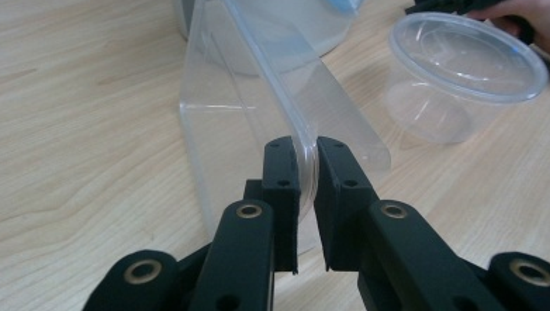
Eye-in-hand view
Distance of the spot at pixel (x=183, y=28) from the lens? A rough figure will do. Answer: It's about 32cm away.
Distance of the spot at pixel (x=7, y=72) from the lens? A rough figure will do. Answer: It's about 28cm away.
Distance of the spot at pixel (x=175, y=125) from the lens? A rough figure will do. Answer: It's about 25cm away.
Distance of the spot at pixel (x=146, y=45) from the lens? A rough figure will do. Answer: It's about 32cm away.
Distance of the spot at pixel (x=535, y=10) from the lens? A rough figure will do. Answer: It's about 32cm away.
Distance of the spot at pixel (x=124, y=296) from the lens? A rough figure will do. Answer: It's about 5cm away.
